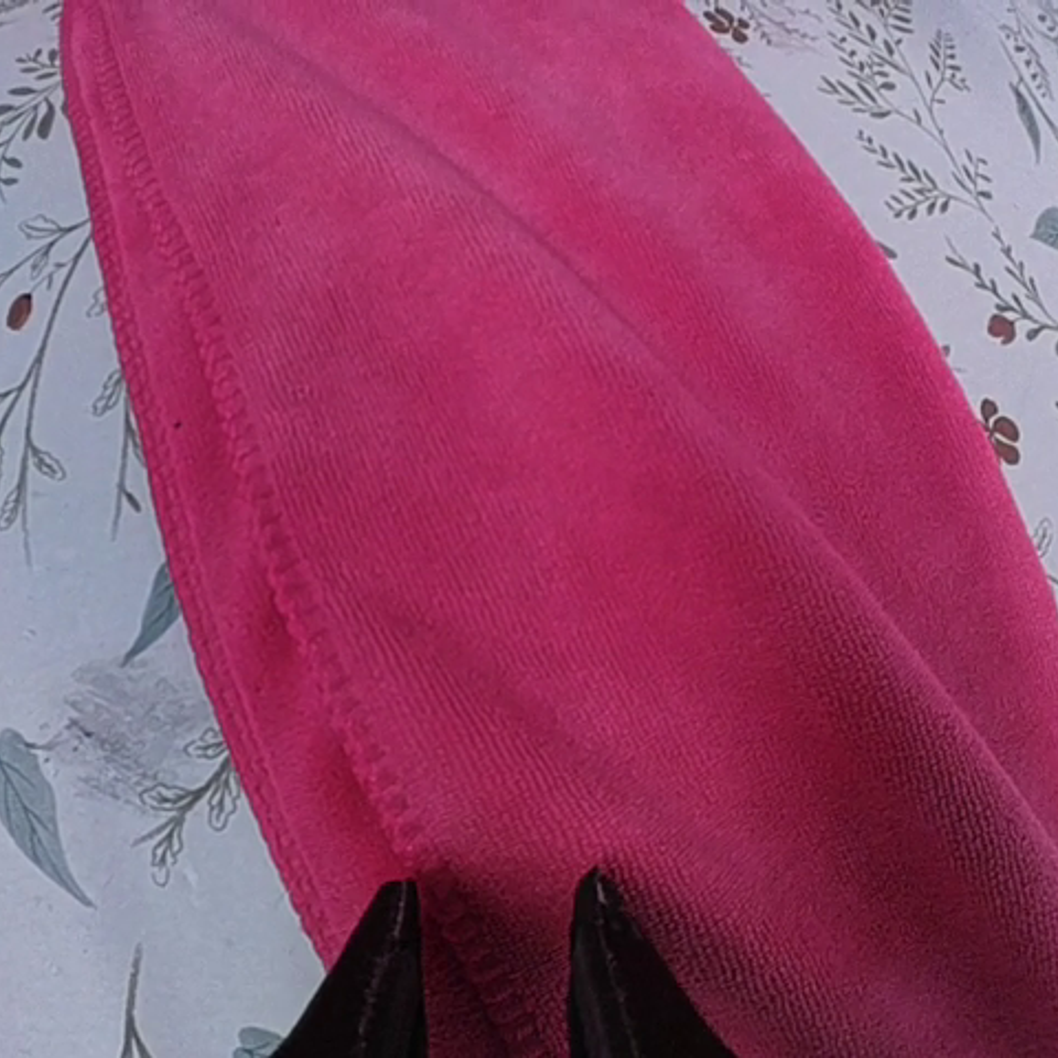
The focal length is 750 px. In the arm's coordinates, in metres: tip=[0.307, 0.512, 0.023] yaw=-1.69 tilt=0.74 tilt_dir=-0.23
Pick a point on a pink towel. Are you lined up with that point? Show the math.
Pink towel: pixel (598, 541)
Spot straight below the gripper: (493, 901)
Offset right in the image ≈ 0.018 m
Offset up in the image ≈ 0.053 m
Image right, in the arm's axes = (cos(yaw), sin(yaw)) = (cos(-1.69), sin(-1.69)) = (-0.119, -0.993)
Image up, in the arm's axes = (-sin(yaw), cos(yaw)) = (0.993, -0.119)
Move = offset right · image right + offset up · image up = 0.018 · (-0.119, -0.993) + 0.053 · (0.993, -0.119) = (0.050, -0.024) m
New position = tip + move = (0.307, 0.512) + (0.050, -0.024) = (0.357, 0.488) m
Length of the move = √(0.050² + (-0.024)²) = 0.055 m
Lined up (within 0.02 m)? 0.055 ≥ 0.02, so no
